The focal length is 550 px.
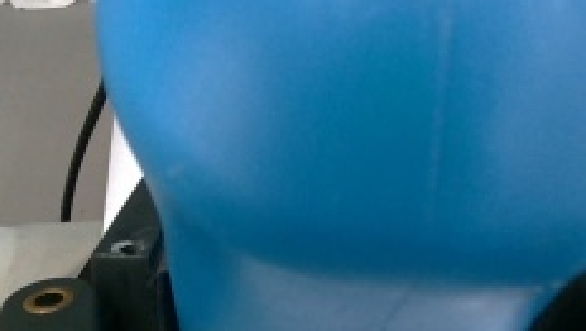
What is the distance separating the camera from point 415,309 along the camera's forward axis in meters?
0.052

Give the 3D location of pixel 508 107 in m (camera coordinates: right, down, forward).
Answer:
(0.017, -0.004, 0.043)

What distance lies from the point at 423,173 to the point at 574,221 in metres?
0.013

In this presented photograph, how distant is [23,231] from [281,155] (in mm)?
546

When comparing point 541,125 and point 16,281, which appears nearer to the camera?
point 541,125

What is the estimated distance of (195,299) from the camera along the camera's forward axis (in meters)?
0.062

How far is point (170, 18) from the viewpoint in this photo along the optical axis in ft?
0.145

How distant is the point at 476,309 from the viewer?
53mm

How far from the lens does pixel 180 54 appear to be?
0.145ft

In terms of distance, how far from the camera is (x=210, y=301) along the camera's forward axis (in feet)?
0.195

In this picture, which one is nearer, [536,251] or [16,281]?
[536,251]

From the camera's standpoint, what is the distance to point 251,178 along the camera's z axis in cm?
4.5

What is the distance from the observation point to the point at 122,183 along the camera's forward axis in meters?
0.381

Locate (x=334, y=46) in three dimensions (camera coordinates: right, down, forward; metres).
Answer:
(0.003, -0.009, 0.042)

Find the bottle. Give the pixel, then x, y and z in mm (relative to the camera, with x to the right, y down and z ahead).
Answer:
(397,122), at (8, -3, 43)

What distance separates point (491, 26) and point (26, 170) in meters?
1.437

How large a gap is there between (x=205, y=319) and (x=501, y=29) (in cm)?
4.4
